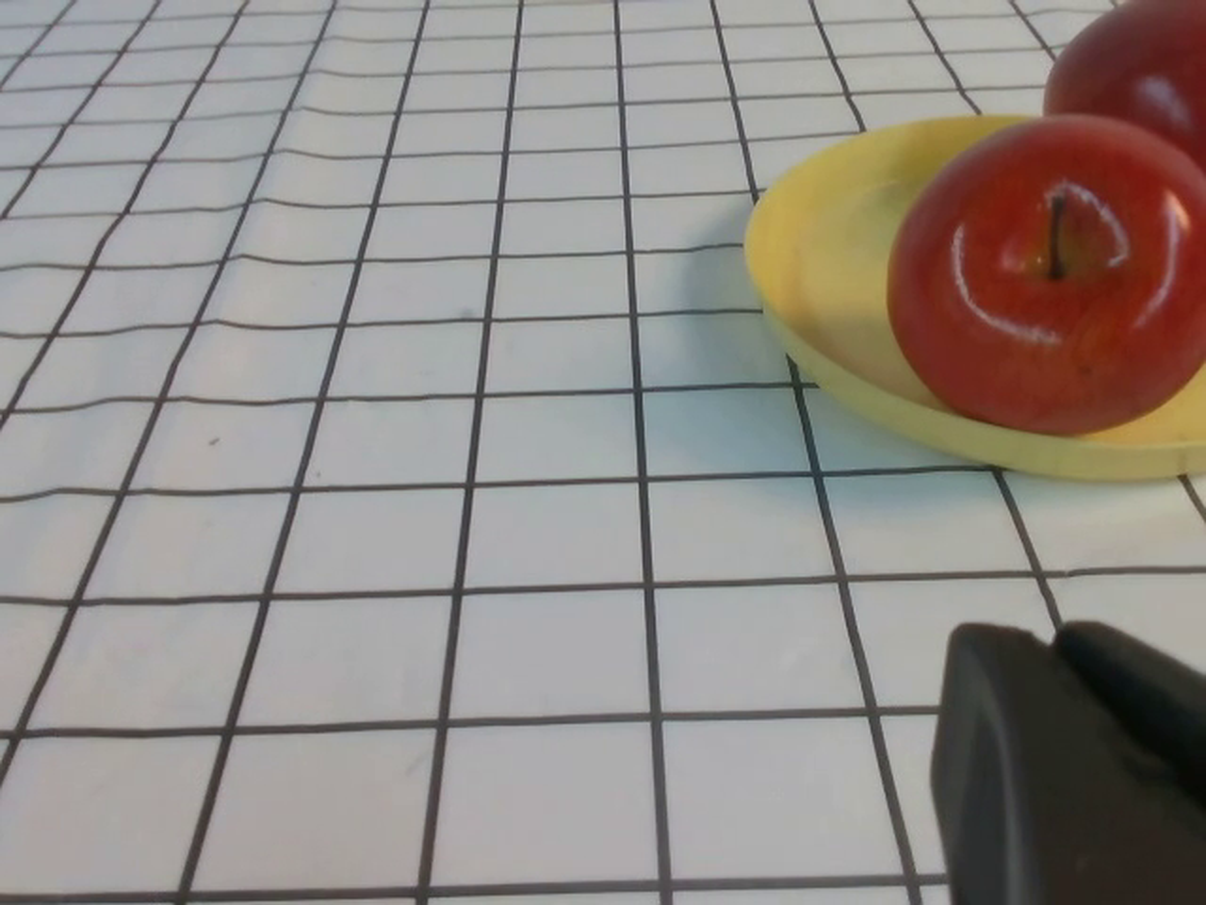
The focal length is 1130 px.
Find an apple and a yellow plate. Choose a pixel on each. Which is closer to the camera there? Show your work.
Apple: pixel (1048, 255), depth ≈ 26.7 cm
Yellow plate: pixel (822, 227), depth ≈ 39.4 cm
Comparison: 26.7 < 39.4
Closer: apple
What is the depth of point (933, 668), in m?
0.256
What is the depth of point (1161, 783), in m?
0.083
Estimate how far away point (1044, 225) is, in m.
0.267
